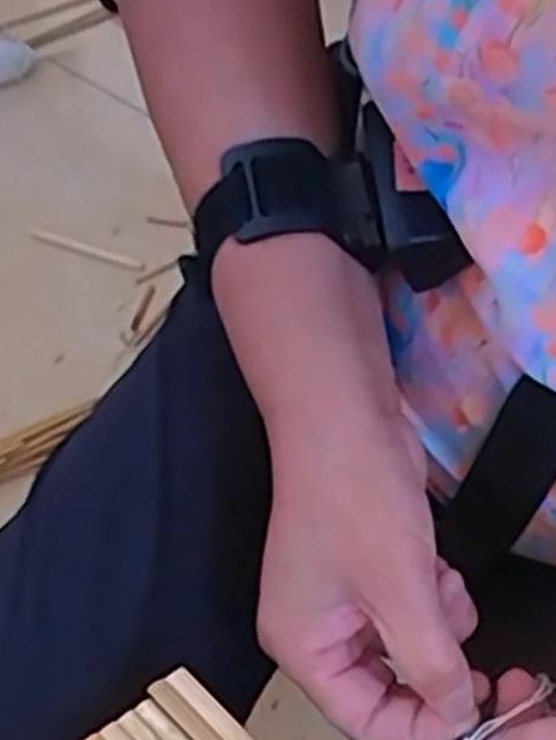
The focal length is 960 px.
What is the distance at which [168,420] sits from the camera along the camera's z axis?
0.360m

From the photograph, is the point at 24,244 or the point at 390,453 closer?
the point at 390,453

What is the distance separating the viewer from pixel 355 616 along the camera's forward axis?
1.010 ft

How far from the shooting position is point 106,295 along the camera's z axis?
2.781ft

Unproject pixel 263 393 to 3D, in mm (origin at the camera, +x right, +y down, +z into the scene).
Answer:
(-5, 9, 333)

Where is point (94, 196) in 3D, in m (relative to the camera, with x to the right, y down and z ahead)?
(-0.164, -0.153, 0.897)

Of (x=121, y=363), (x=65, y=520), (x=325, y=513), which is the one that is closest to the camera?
(x=325, y=513)

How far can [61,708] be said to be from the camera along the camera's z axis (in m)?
0.311

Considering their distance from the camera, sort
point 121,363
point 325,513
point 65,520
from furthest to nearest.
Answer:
point 121,363, point 65,520, point 325,513

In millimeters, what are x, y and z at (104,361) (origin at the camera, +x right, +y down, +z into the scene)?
(-146, -6, 831)

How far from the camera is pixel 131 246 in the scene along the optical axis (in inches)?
34.45

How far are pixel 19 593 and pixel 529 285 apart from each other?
20.0 centimetres

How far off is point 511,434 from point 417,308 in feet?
0.202

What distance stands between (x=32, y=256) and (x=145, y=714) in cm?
63.5

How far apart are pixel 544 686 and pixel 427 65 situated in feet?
0.648

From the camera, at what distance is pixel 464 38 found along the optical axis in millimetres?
271

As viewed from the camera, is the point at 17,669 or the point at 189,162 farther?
the point at 189,162

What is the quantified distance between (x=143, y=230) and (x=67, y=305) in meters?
0.098

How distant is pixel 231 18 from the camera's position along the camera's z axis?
360 mm

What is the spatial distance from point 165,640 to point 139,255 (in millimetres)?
574

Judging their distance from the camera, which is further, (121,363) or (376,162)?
(121,363)

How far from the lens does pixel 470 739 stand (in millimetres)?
298

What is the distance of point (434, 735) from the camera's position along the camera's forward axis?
304mm
